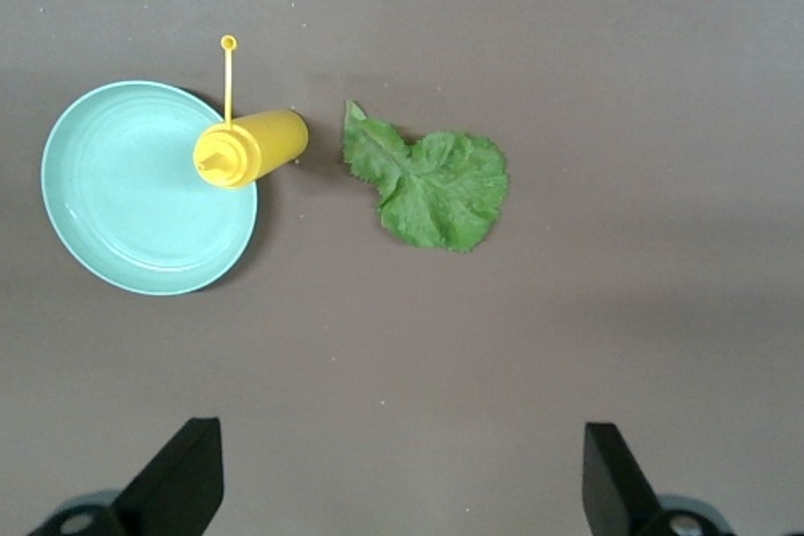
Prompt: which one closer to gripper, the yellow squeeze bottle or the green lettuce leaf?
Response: yellow squeeze bottle

